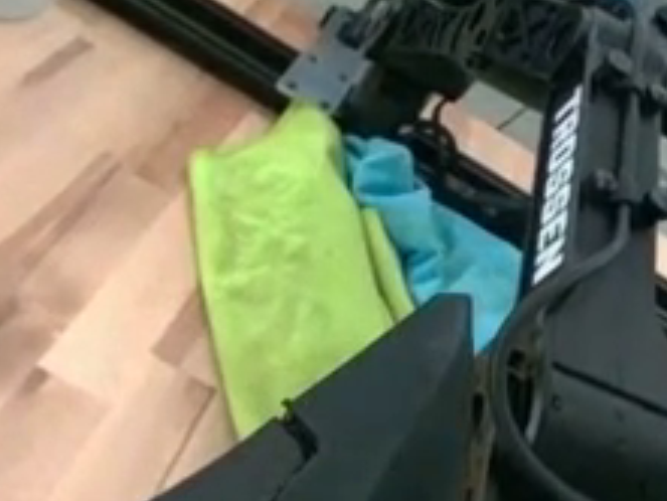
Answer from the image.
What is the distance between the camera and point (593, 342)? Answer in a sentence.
Relative to the camera, point (593, 342) sits at a depth of 31.1cm.
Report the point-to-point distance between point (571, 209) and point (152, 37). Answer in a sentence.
The segment joining point (571, 209) and point (152, 37) has a length of 53.1cm.
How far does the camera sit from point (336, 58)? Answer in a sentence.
In camera coordinates, point (336, 58) has a depth of 85.9cm.
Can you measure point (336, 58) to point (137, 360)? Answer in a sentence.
The distance of point (336, 58) from point (137, 360) is about 37.6cm.
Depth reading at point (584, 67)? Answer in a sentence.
The distance between the lens and point (584, 67) is 39.4cm.
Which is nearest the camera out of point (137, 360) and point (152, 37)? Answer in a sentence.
From the camera's viewpoint, the closer of point (137, 360) and point (152, 37) is point (137, 360).
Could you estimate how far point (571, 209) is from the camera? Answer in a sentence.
From where the picture was taken, point (571, 209) is about 34.6cm away.
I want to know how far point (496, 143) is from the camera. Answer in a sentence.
Judging by eye, point (496, 143) is 92.0cm from the camera.
